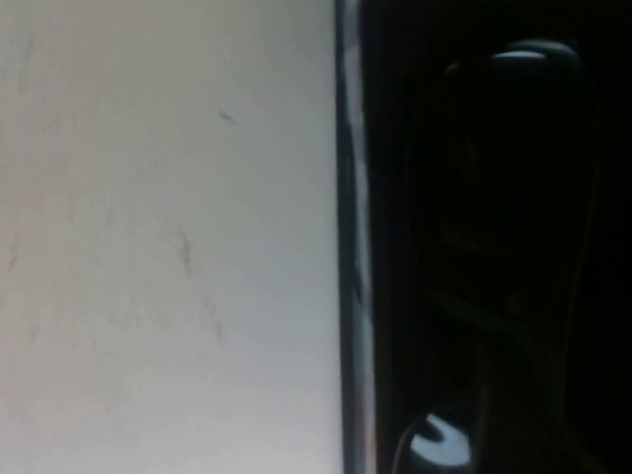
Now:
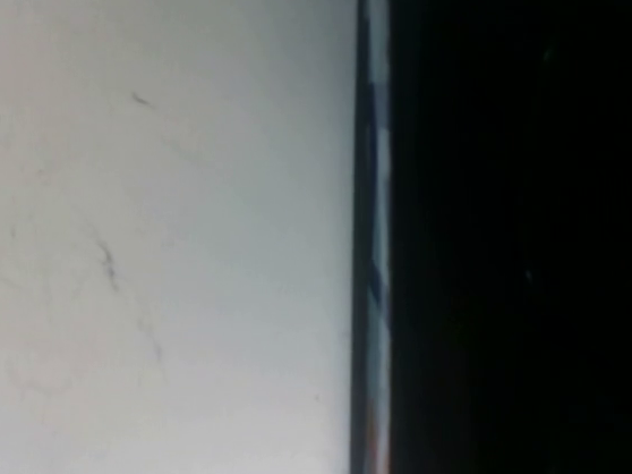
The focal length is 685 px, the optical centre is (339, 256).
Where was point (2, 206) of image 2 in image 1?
[118, 185]
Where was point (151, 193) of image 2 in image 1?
[242, 181]
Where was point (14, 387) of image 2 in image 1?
[112, 337]
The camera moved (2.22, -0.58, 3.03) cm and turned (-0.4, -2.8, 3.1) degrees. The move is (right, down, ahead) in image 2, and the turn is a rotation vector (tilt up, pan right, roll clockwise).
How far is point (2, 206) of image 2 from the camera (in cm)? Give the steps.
In image 1: (118, 185)
Lens distortion: small
Without the rotation = (118, 185) rotated by (0.4, 2.8, -3.1) degrees = (151, 192)
Parallax in x = 151 - 2 = 149 px
Pixels from centre = 151 - 339 = -188 px
Depth = (focal length * move right - pixels from centre * move ahead) / parallax = (685 * 2.22 - (-188) * 3.03) / 149 = (1520.7 - (-569.64)) / 149 = 2090.34 / 149 = 14.0 cm
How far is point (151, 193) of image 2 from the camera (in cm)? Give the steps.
In image 1: (242, 181)
Lens distortion: small
Without the rotation = (242, 181) rotated by (0.4, 2.8, -3.1) degrees = (272, 181)
Parallax in x = 272 - 151 = 121 px
Pixels from centre = 272 - 339 = -67 px
Depth = (focal length * move right - pixels from centre * move ahead) / parallax = (685 * 2.22 - (-67) * 3.03) / 121 = (1520.7 - (-203.01)) / 121 = 1723.71 / 121 = 14.2 cm
